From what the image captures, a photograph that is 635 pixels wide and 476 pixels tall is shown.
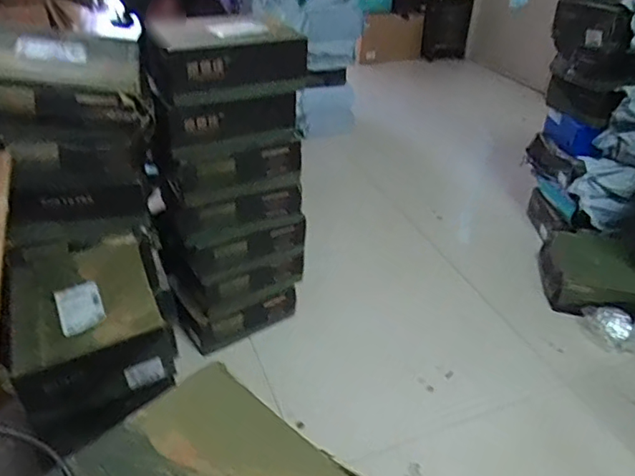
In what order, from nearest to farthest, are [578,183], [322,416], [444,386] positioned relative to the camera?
1. [444,386]
2. [322,416]
3. [578,183]

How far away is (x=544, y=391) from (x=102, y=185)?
1.290 metres

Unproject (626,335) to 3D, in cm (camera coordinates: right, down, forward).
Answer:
(94.6, 29.9, 164.6)

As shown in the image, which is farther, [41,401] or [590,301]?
[590,301]

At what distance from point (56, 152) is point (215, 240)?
44.3 cm

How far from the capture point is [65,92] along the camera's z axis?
1022 millimetres

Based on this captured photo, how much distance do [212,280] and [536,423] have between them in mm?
960

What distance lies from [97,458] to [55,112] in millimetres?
703

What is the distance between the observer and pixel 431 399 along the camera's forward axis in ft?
4.957

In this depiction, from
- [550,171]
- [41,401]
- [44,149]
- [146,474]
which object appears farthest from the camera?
[550,171]

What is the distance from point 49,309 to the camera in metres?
1.027

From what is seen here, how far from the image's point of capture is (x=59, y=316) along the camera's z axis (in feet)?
3.313

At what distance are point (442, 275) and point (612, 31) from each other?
3.226 feet

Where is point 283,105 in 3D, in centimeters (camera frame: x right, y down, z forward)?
(-8.1, -31.1, 126.8)

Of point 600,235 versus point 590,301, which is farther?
point 600,235

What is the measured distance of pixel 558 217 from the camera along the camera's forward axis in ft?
6.609

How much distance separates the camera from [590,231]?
1.929m

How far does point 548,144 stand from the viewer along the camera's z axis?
6.536 ft

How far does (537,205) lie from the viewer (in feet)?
6.866

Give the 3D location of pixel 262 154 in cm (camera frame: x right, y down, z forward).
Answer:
(-13.6, -20.6, 133.7)

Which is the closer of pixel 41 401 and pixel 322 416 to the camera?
pixel 41 401

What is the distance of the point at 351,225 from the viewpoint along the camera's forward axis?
2075mm

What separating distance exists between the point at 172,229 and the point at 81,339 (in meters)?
0.462
